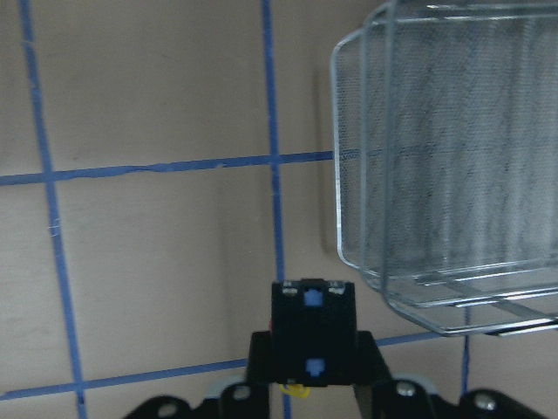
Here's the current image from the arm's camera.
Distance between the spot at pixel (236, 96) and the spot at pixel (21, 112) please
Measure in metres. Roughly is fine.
Around 0.22 metres.
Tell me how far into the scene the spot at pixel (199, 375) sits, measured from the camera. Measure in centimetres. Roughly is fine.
The depth is 49 centimetres.
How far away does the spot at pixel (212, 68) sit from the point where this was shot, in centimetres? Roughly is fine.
The camera is 43 centimetres from the spot at pixel (212, 68).
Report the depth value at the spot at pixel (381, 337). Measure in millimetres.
Looks like 512 millimetres.
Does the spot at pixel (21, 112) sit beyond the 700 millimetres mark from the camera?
no
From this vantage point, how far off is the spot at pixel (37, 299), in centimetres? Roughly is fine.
Around 44 centimetres.
